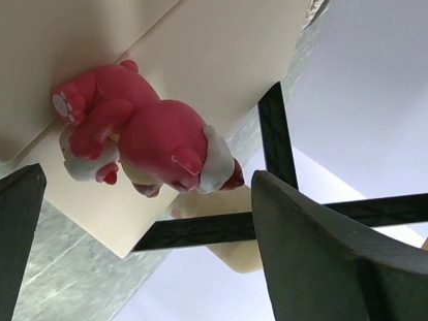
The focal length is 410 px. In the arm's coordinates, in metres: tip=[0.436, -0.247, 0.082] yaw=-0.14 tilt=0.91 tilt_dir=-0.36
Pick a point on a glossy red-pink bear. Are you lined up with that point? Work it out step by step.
Glossy red-pink bear: pixel (144, 135)
Going straight down, the gripper lands at: (145, 174)
Gap right in the picture ≈ 0.004 m
Gap up in the picture ≈ 0.019 m
Picture right, in the arm's axes = (cos(yaw), sin(yaw)) = (cos(-0.14), sin(-0.14)) = (0.990, -0.140)
Picture up, in the arm's axes = (-sin(yaw), cos(yaw)) = (0.140, 0.990)
Move = gap right × picture right + gap up × picture up = 0.004 × (0.990, -0.140) + 0.019 × (0.140, 0.990) = (0.007, 0.018) m
Target = tip + move = (0.436, -0.247) + (0.007, 0.018) = (0.443, -0.229) m
Distance to move = √(0.007² + 0.018²) = 0.019 m
Lined up (within 0.02 m)? 0.019 < 0.02, so yes
